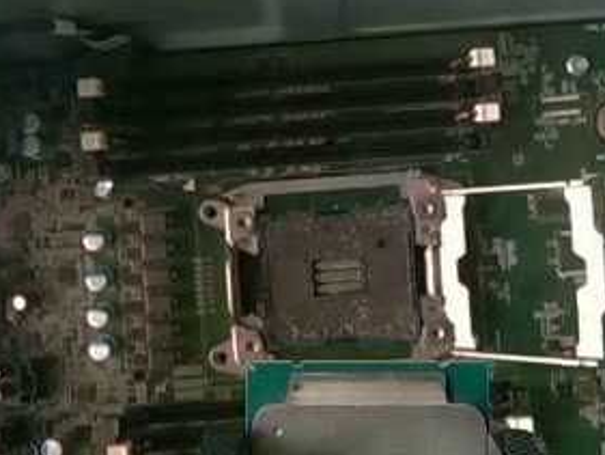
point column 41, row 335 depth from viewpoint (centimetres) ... 34
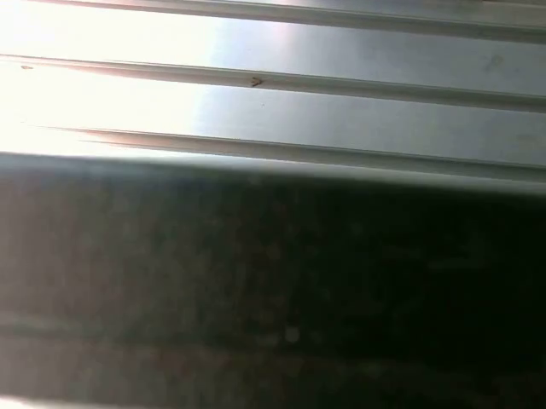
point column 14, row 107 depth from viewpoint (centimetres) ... 19
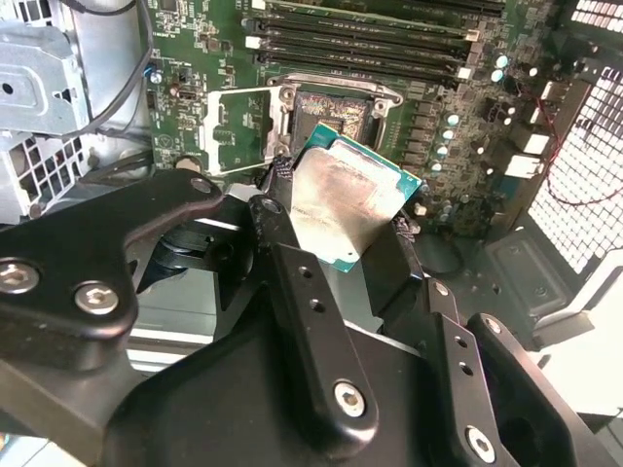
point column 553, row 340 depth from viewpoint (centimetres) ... 23
